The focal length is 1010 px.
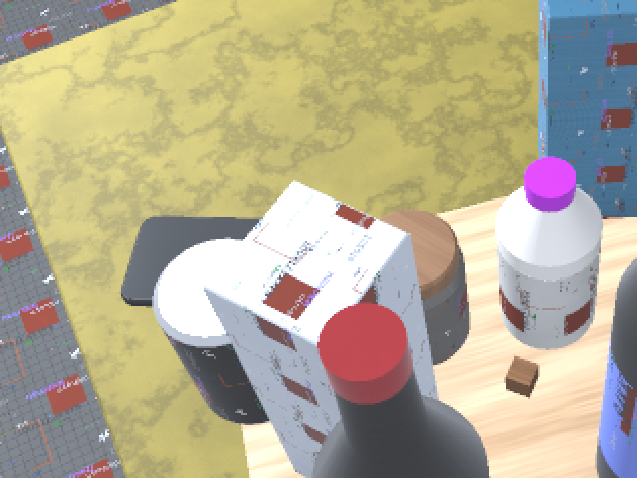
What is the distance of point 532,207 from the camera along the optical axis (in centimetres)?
57.3

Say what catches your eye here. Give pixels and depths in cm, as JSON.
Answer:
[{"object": "block", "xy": [522, 375], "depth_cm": 63.3}, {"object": "bottle", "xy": [549, 258], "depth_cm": 57.8}]

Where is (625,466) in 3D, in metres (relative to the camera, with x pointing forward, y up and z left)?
(0.540, -0.127, -0.169)

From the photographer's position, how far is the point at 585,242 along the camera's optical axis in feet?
1.896

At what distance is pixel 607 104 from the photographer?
61.6 cm

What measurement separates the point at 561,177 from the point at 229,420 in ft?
0.870

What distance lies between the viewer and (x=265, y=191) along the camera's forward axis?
0.783 m

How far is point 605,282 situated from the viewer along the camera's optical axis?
0.681 m

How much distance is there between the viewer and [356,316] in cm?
34.5

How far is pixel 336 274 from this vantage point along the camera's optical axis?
1.519 feet

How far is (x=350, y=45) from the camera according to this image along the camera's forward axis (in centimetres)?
86.0

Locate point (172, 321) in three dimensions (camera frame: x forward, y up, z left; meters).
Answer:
(0.591, -0.046, 0.080)
